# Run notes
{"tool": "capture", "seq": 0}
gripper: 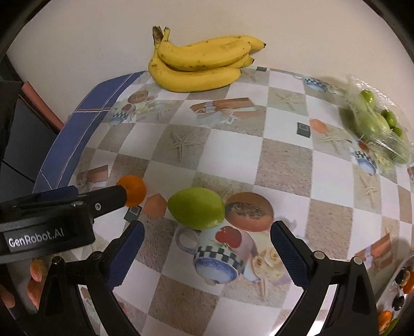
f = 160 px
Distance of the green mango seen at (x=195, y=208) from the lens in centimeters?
13.4 centimeters.
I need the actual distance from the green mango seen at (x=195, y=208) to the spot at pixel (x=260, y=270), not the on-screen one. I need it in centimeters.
9.0 centimeters.
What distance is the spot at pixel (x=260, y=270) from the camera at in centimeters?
13.1 centimeters.
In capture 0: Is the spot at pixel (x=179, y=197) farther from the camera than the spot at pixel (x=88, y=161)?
No.
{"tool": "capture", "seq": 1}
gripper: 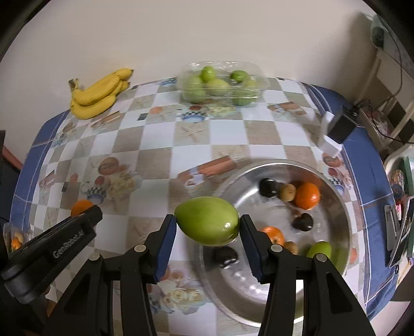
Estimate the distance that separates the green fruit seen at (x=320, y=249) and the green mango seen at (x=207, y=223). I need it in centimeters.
17.5 centimeters.
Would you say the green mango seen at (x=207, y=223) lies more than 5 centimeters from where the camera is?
Yes.
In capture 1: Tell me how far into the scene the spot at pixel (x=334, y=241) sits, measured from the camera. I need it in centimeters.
17.7 centimeters.
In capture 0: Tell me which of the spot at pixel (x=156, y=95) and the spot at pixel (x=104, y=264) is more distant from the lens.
The spot at pixel (x=156, y=95).
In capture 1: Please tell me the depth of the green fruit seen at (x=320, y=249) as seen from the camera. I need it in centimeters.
15.7 centimeters.
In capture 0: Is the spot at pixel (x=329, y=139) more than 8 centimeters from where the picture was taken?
Yes.
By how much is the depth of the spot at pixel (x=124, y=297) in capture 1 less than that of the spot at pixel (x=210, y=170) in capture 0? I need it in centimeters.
14.1 centimeters.
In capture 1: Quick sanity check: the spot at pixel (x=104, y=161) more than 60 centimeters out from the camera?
No.
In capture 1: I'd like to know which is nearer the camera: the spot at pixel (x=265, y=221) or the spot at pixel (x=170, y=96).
The spot at pixel (x=265, y=221).
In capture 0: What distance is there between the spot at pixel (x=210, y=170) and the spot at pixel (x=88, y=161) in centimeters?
23.0 centimeters.
